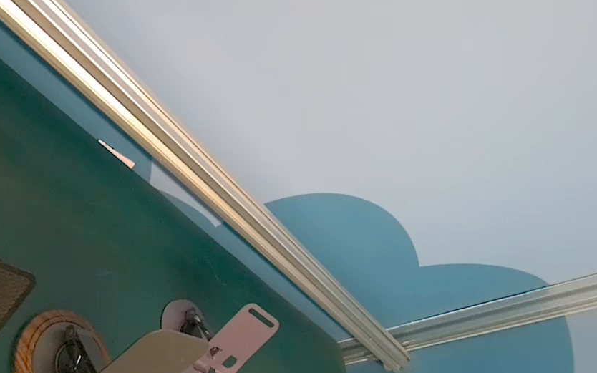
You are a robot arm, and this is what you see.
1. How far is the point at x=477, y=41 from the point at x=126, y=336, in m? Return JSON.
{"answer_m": 0.380}
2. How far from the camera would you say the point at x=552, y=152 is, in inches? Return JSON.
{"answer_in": 23.5}
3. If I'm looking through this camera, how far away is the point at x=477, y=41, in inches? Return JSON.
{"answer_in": 19.1}
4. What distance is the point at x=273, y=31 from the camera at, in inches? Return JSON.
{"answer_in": 17.5}
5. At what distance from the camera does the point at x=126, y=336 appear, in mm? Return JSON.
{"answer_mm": 405}
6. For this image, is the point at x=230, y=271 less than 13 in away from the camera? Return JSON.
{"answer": false}
